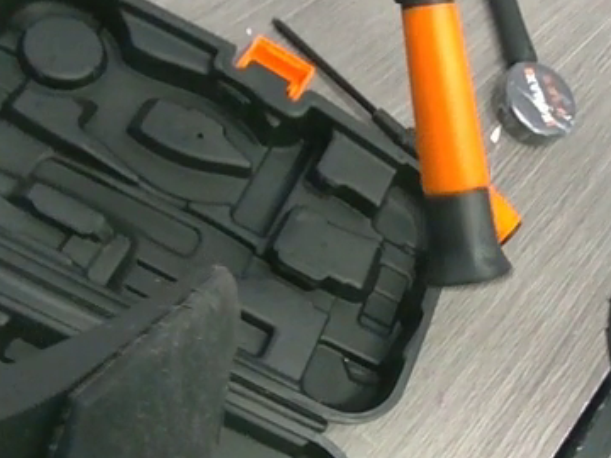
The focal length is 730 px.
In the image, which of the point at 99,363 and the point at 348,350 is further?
the point at 348,350

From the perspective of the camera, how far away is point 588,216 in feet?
1.494

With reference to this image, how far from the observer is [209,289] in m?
0.119

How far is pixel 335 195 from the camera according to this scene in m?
0.386

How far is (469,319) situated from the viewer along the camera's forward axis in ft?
1.323

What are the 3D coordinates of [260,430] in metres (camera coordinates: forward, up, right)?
(0.123, -0.033, -0.007)

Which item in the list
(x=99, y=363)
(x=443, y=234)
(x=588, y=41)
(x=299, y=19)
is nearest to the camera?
(x=99, y=363)

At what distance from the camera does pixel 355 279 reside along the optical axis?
36.2 cm

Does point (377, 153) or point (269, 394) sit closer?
point (269, 394)

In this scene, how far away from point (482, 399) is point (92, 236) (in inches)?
8.36

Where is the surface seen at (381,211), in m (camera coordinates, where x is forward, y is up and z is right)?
(0.389, 0.009, 0.041)

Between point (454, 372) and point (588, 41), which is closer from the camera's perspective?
point (454, 372)

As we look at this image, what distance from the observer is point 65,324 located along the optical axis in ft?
1.049

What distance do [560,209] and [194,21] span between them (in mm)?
248

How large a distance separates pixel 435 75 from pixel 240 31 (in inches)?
12.76

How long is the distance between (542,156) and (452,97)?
0.365 m

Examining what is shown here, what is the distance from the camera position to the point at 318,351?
0.359 metres

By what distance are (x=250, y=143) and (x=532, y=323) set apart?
0.189 m

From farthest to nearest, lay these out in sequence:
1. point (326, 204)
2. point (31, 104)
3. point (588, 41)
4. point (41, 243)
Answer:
1. point (588, 41)
2. point (326, 204)
3. point (31, 104)
4. point (41, 243)

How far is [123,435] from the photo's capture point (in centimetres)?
7.5

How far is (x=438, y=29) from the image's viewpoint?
120 mm

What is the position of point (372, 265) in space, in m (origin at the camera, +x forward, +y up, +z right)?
(0.369, -0.018, 0.035)

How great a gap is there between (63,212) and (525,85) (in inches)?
11.16
